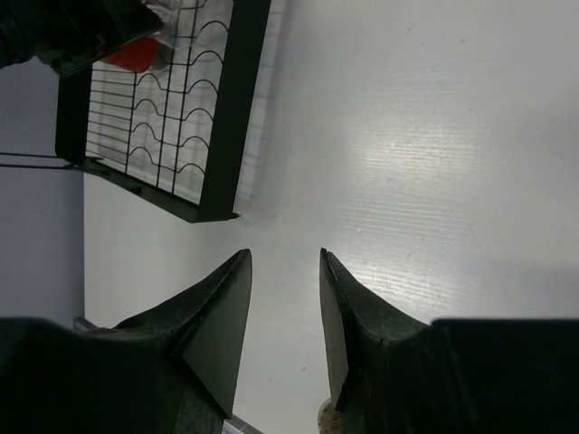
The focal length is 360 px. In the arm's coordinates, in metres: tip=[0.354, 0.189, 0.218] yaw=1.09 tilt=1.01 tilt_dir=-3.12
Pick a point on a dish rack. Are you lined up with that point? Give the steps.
Dish rack: pixel (161, 131)
Where the gripper would land if lowered vertically: (435, 228)
Offset right in the picture: about -0.370 m
Offset up in the picture: about 0.125 m
Picture right, in the arm's axes = (cos(yaw), sin(yaw)) = (cos(1.09), sin(1.09)) = (0.462, 0.887)
Picture up, in the arm's axes = (-sin(yaw), cos(yaw)) = (-0.887, 0.462)
Move = offset right * picture right + offset up * picture up = -0.370 * (0.462, 0.887) + 0.125 * (-0.887, 0.462) = (-0.282, -0.270) m
New position = tip + move = (0.354, 0.189) + (-0.282, -0.270) = (0.072, -0.081) m
Distance to move = sqrt((-0.282)^2 + (-0.270)^2) = 0.390 m
Lined up (within 0.02 m)? 0.390 >= 0.02, so no
